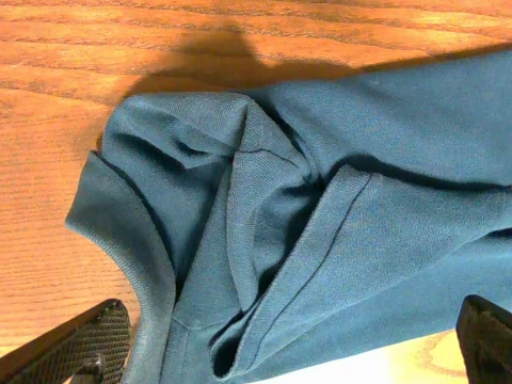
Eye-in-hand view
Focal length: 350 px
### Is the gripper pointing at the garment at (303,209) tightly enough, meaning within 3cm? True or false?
False.

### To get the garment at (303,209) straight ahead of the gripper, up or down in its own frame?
down

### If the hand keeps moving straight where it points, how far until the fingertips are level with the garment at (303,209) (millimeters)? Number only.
135

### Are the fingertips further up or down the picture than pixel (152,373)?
Up.

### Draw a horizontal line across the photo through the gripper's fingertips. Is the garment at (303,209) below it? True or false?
False.

